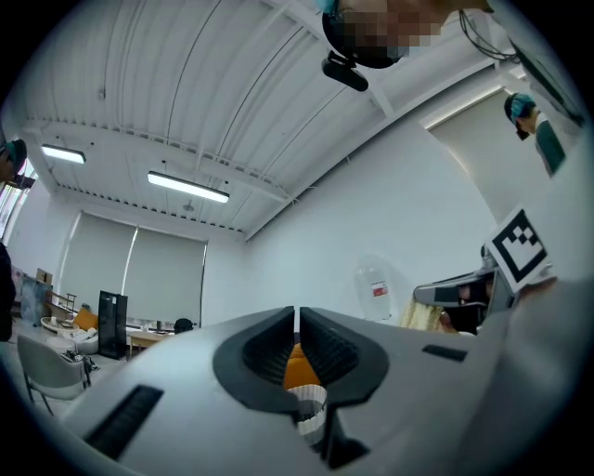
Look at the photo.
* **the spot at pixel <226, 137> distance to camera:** 1.49 meters.
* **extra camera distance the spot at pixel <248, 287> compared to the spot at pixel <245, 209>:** 0.46 meters.
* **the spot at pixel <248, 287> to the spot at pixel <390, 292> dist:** 3.25 meters.
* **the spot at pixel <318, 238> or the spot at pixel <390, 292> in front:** The spot at pixel <390, 292>.
